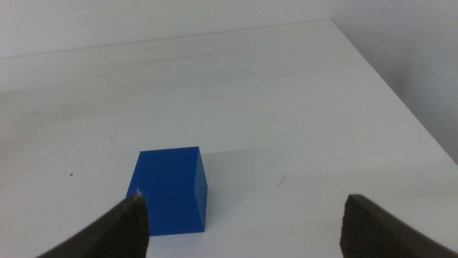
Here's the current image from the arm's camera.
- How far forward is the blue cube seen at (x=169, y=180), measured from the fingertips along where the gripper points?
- 12.1 centimetres
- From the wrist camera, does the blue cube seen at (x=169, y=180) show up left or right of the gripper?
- left
